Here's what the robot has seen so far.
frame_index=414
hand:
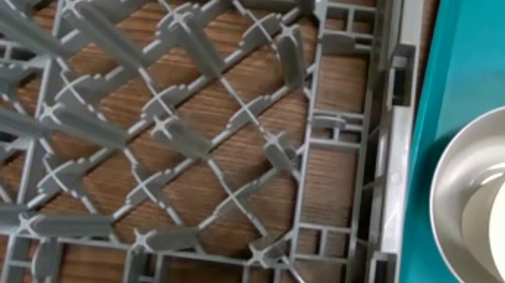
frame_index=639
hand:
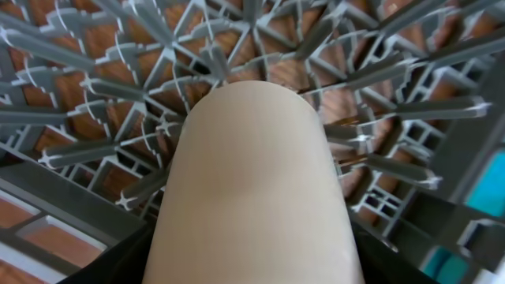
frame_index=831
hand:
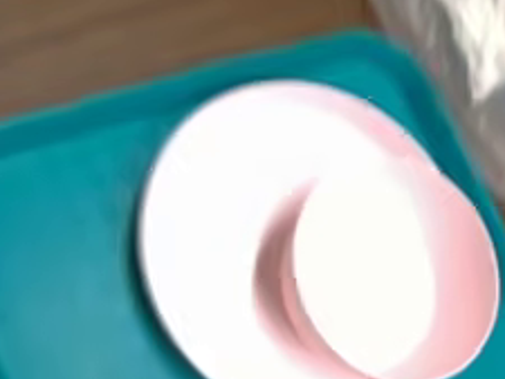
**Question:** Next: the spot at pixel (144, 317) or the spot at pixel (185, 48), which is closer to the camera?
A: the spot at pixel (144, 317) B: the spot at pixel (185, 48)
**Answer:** A: the spot at pixel (144, 317)

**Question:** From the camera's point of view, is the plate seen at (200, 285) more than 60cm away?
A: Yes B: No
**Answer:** B: No

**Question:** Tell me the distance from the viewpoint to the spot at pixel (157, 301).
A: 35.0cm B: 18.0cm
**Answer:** A: 35.0cm

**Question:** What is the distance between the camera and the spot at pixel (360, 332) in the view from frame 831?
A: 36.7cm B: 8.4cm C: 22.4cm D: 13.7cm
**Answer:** A: 36.7cm

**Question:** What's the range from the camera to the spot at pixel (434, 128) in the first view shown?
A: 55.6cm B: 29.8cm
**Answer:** B: 29.8cm

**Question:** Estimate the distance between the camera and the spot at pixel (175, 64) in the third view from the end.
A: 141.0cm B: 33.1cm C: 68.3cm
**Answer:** B: 33.1cm

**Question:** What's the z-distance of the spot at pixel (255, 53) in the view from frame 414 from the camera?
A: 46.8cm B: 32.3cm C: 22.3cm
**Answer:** B: 32.3cm

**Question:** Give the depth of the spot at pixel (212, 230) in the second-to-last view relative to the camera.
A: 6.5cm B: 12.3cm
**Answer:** A: 6.5cm

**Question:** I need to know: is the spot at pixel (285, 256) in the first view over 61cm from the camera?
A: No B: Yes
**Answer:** A: No

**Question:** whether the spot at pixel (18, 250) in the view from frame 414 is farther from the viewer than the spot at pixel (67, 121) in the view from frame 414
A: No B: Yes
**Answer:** B: Yes

